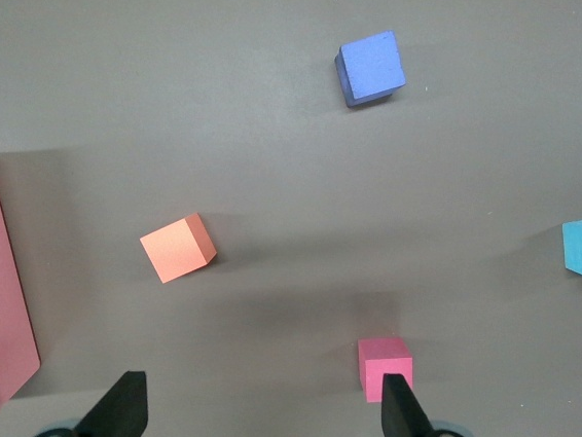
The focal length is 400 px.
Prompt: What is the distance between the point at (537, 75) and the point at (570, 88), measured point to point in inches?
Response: About 1.8 inches.

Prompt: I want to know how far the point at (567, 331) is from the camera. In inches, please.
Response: About 21.2 inches.

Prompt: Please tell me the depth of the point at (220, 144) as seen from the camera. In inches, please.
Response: About 19.9 inches.

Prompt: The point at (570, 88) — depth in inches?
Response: About 19.4 inches.

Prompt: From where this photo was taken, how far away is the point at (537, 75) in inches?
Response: About 19.3 inches.

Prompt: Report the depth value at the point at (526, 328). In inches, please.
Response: About 21.2 inches.

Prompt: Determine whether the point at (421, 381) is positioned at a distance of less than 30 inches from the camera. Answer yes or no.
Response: Yes.

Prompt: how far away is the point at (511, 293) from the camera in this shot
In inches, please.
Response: About 20.9 inches.

